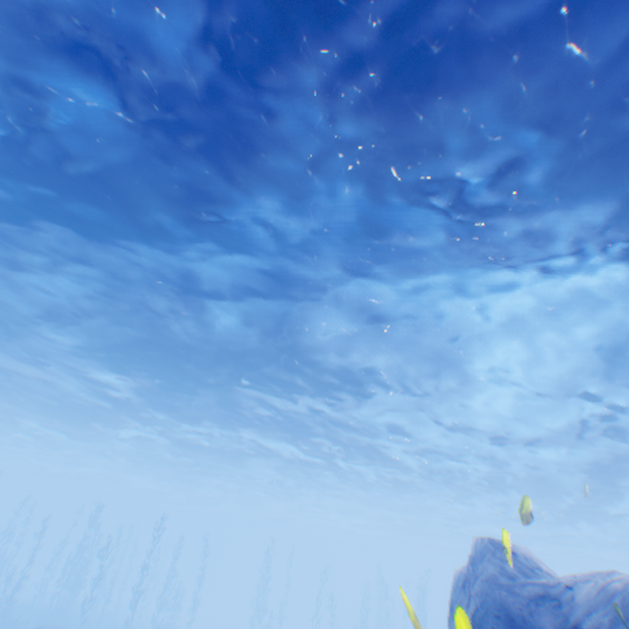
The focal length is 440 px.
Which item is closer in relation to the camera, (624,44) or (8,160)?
(624,44)

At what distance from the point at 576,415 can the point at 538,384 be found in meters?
3.28

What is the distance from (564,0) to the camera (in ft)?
18.7

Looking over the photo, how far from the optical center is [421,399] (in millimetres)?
19171

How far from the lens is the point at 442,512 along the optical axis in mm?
41877

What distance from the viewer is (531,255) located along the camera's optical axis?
33.6ft

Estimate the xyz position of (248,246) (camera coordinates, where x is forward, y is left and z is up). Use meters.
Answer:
(11.70, 1.80, 1.87)

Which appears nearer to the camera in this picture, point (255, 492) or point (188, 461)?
point (188, 461)

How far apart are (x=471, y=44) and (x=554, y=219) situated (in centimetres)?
442

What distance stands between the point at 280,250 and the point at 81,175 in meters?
5.19

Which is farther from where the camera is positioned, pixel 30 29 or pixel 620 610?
pixel 30 29

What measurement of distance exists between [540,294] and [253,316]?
8807 millimetres

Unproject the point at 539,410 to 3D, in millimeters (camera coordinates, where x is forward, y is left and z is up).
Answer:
(18140, -9064, -3803)

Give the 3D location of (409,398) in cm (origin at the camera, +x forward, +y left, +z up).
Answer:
(1927, -408, -353)

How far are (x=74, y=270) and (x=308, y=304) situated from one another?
7.81 meters

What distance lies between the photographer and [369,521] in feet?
184

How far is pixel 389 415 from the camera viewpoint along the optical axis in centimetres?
2151

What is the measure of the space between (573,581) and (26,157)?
13.6 meters

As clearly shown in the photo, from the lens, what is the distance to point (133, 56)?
7379 millimetres

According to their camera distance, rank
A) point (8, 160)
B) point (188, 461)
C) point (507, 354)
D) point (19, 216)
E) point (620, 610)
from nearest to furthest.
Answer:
point (620, 610), point (8, 160), point (19, 216), point (507, 354), point (188, 461)

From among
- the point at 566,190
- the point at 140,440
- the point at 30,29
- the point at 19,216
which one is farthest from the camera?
the point at 140,440

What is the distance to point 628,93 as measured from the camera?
666cm

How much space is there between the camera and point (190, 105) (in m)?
8.09
